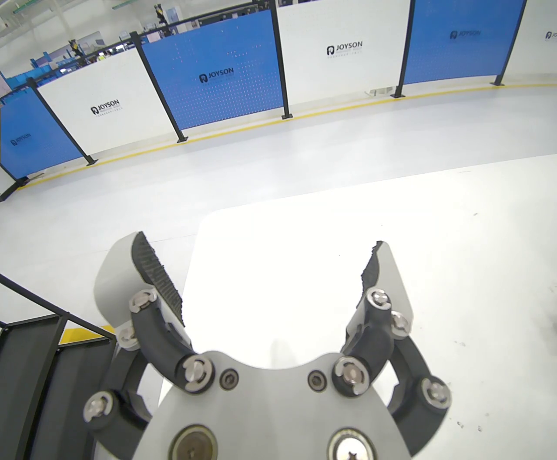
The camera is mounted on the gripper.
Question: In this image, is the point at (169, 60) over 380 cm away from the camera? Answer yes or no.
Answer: no

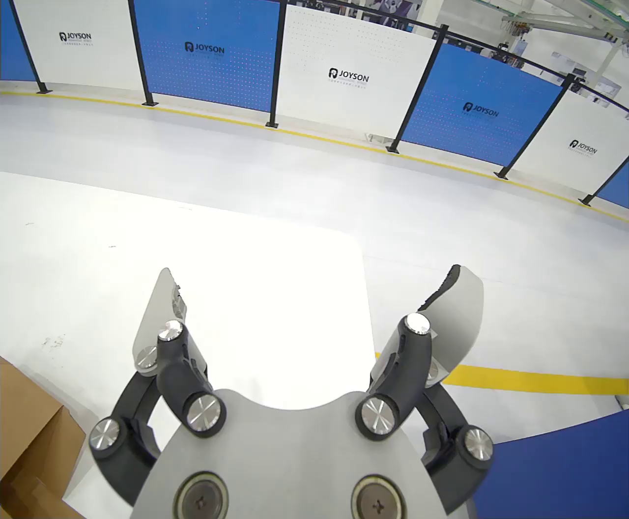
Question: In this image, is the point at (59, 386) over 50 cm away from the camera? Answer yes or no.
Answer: no

